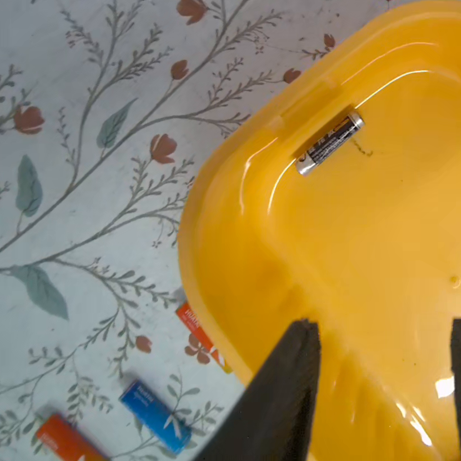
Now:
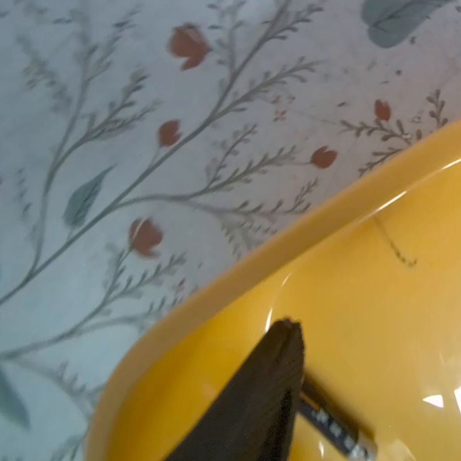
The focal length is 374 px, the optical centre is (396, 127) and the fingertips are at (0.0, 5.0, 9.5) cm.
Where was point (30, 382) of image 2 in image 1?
[68, 278]
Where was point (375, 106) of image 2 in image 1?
[324, 38]
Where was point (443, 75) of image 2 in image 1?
[367, 15]
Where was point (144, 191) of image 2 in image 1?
[161, 114]
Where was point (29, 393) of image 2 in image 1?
[67, 288]
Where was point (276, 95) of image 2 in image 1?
[256, 36]
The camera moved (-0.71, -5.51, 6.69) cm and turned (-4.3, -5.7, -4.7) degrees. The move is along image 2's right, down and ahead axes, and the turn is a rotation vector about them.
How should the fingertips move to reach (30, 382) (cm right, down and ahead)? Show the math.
Match in image 1: (68, 278)
Lens distortion: small
Corrected for the turn = (68, 278) rotated by (4.3, 5.7, 4.7) degrees = (126, 213)
Disparity in y = 213 − 382 = -169 px
Pixels from centre = 213 − 127 = 86 px
Depth = (focal length × move down − pixels from centre × move ahead) / disparity = (374 × (-5.51) − 86 × 6.69) / (-169) = (-2060.74 − 575.34) / (-169) = -2636.08 / (-169) = 15.6 cm
Right of the camera ≈ -15.3 cm
Down from the camera ≈ 10.0 cm
From the fingertips = (right, down, depth) − fingertips = (-15.3, 10.0, 15.6) − (0.0, 5.0, 9.5) = (-15.3, 5.0, 6.1) cm
Would the fingertips close on that exact spot? no
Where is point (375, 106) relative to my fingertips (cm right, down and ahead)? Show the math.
Match in image 1: (324, 38)
Lens distortion: small
Corrected for the turn = (324, 38) rotated by (4.3, 5.7, 4.7) degrees = (370, 5)
Disparity in y = 5 − 106 = -101 px
Pixels from centre = 5 − 127 = -122 px
Depth = (focal length × move down − pixels from centre × move ahead) / disparity = (374 × (-5.51) − (-122) × 6.69) / (-101) = (-2060.74 − (-816.18)) / (-101) = -1244.56 / (-101) = 12.3 cm
Right of the camera = (x − centre x) × depth / focal length = (375 − 396) × 12.3 / 374 = -0.7 cm
Down from the camera = (y − centre y) × depth / focal length = (106 − 127) × 12.3 / 374 = -0.7 cm
From the fingertips = (right, down, depth) − fingertips = (-0.7, -0.7, 12.3) − (0.0, 5.0, 9.5) = (-0.7, -5.7, 2.8) cm
Would the fingertips close on that exact spot? no
